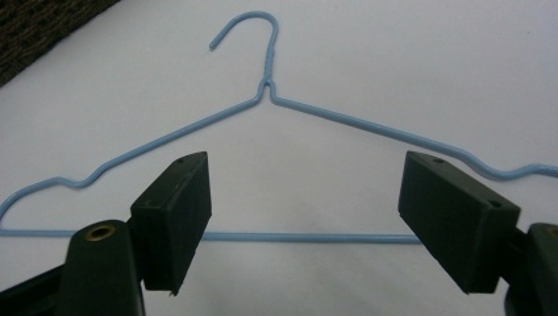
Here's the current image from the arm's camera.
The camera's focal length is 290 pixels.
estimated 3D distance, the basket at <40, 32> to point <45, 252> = 22.0 cm
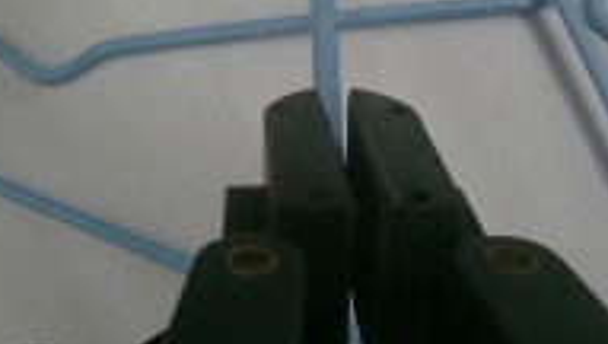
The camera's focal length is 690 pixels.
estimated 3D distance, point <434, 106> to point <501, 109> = 1.7 cm
